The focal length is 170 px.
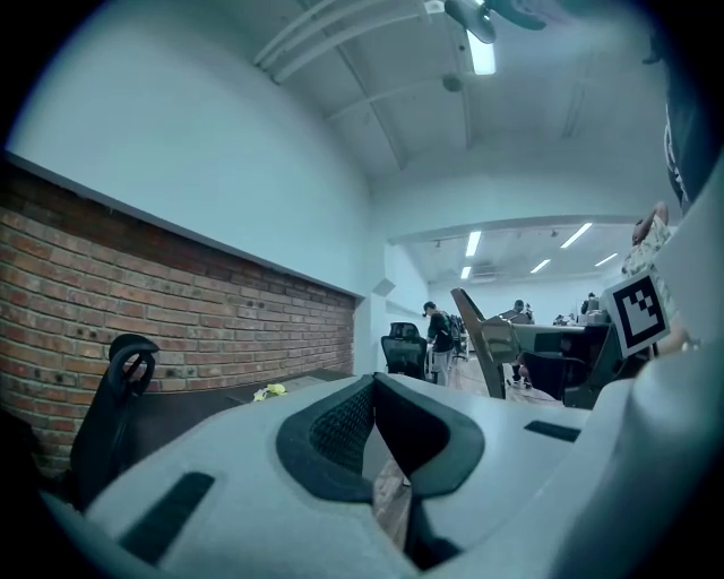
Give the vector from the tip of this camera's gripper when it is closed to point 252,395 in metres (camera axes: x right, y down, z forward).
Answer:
(-0.539, 0.451, 0.542)

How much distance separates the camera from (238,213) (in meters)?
0.677

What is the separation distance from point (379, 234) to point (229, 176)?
155.3 cm

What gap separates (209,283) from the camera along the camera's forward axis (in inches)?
25.58

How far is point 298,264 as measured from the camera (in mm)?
1027

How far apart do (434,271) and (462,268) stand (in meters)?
0.905

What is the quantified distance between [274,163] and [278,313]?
95.2 cm

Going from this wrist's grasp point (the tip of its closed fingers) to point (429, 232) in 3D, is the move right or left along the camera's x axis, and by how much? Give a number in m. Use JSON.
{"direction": "right", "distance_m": 0.722}

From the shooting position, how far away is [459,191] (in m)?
1.667

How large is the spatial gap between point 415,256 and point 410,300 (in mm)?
1449

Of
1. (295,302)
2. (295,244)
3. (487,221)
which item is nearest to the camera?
(295,244)

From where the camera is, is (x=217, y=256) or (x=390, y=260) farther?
(x=390, y=260)

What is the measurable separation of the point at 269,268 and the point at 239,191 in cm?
47.1

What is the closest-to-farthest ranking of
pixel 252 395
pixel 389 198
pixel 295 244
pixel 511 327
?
pixel 511 327 < pixel 252 395 < pixel 295 244 < pixel 389 198

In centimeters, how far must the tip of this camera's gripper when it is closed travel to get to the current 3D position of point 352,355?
173.0

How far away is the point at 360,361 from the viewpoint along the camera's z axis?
1695mm

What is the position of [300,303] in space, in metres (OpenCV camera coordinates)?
(-0.459, 0.101, 1.177)

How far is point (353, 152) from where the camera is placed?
1755 mm

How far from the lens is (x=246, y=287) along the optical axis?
82.5 centimetres

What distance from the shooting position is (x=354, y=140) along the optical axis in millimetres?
1600

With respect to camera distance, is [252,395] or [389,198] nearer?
[252,395]

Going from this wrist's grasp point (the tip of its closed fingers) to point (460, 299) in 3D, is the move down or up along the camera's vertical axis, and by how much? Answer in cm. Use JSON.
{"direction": "up", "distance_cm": 4.0}

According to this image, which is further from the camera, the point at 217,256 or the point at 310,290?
the point at 310,290

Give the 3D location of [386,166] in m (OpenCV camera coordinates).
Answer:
(0.289, -1.637, 1.977)

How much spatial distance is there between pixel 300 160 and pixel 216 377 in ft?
4.818

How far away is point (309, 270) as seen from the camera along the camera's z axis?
1.111 metres

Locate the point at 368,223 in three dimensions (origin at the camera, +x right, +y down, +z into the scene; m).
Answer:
(0.045, -0.819, 2.025)
